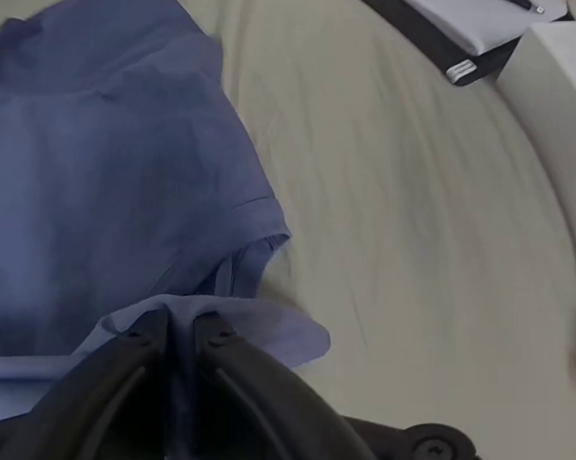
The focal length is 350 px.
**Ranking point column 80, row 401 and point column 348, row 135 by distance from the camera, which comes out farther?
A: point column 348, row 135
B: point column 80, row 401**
A

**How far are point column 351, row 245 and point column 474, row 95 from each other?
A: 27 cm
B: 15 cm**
B

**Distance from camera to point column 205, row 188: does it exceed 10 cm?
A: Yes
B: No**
A

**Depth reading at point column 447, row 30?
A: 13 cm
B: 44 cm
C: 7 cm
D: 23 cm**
D

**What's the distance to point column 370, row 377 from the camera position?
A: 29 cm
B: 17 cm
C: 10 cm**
B

